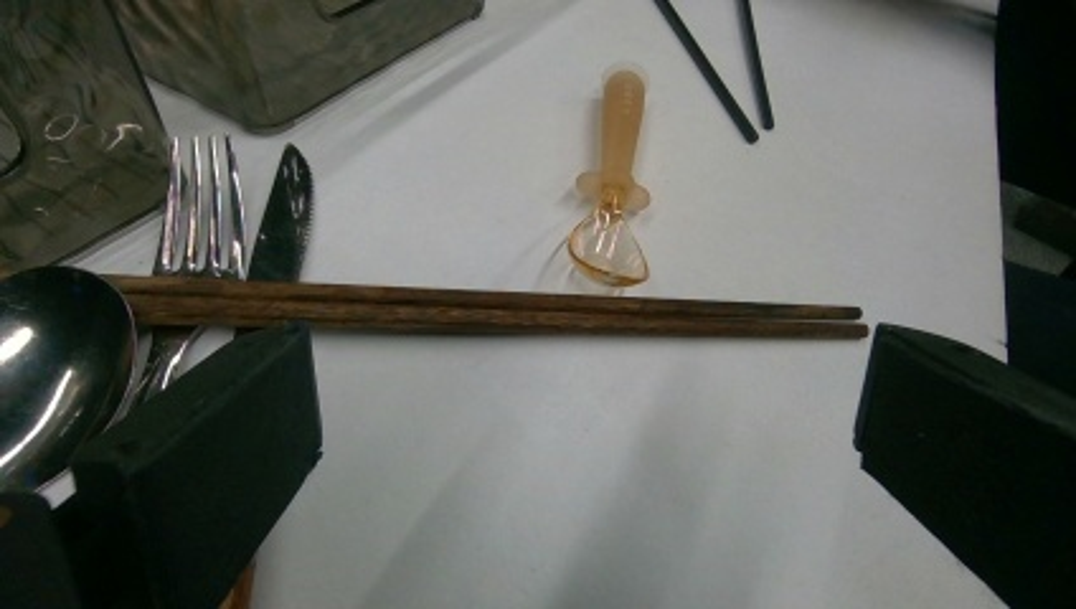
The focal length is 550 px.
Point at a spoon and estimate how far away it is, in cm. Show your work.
Position in the image: (64, 313)
Endpoints: (68, 270), (68, 465)
Apparent size = 465 - 270 = 195 px
Actual size ~ 4.5 cm
Distance = focal length * actual size / apparent size = 550 * 4.5 / 195 = 12.7 cm
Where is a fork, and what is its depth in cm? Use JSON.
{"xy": [189, 234], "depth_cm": 16.5}
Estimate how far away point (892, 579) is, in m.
0.135
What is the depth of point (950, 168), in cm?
26.0
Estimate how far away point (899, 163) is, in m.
0.257
